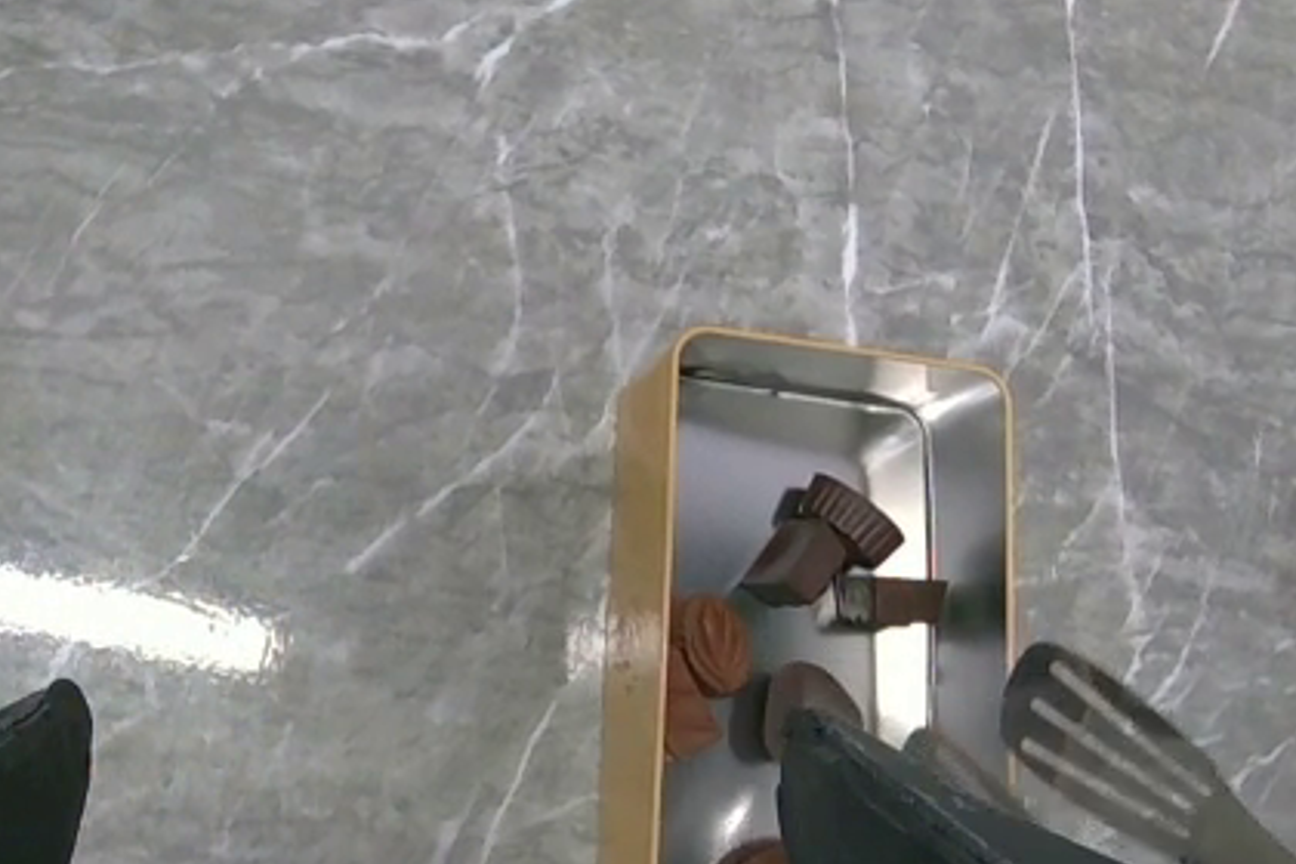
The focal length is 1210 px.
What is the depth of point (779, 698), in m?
0.39
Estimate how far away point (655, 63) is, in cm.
42.9
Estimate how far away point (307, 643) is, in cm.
37.6
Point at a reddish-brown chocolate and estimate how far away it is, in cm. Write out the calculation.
Pixel: (711, 634)
Edge pixels: (712, 597), (712, 695)
Apparent size = 695 − 597 = 98 px
Actual size ≈ 3.2 cm
Depth = focal length × actual size ÷ apparent size = 1210 × 3.2 ÷ 98 = 39.5 cm
